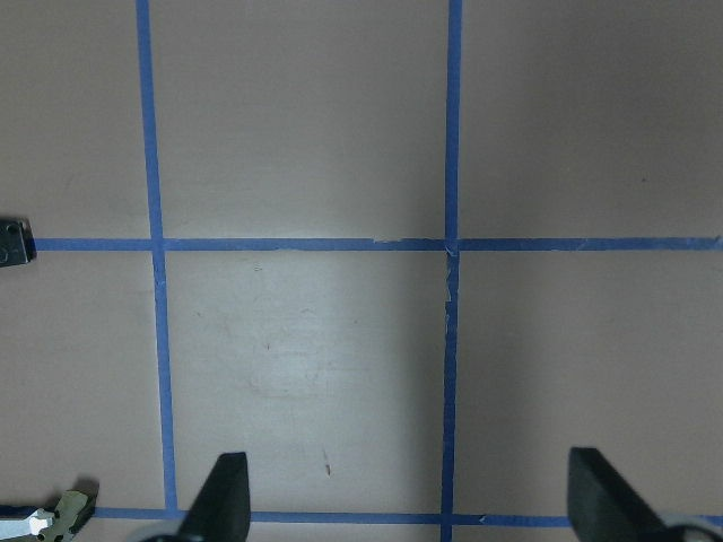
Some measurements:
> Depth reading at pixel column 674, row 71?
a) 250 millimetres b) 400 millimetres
b) 400 millimetres
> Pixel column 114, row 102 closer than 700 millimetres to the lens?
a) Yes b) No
a) Yes
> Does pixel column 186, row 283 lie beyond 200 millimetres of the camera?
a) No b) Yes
b) Yes
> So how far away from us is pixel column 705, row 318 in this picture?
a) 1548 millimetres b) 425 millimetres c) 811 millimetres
b) 425 millimetres
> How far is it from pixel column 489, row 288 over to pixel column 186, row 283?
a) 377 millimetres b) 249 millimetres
b) 249 millimetres
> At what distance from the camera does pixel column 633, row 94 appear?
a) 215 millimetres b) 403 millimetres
b) 403 millimetres
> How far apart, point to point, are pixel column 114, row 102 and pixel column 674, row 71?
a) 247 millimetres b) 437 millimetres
b) 437 millimetres
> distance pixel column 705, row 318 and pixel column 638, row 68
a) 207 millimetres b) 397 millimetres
a) 207 millimetres
